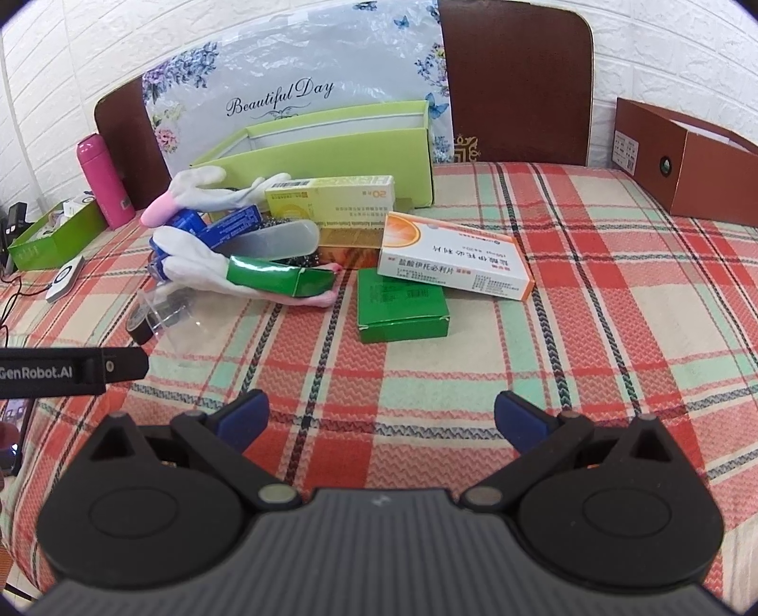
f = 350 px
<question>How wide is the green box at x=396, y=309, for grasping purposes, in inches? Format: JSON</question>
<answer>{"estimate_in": 2.3}</answer>
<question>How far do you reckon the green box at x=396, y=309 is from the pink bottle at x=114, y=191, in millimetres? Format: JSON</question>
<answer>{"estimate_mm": 611}</answer>
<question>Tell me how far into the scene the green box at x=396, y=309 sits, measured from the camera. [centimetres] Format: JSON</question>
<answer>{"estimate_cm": 23.3}</answer>
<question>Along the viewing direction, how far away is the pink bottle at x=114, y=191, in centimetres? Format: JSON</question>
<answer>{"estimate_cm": 49.5}</answer>
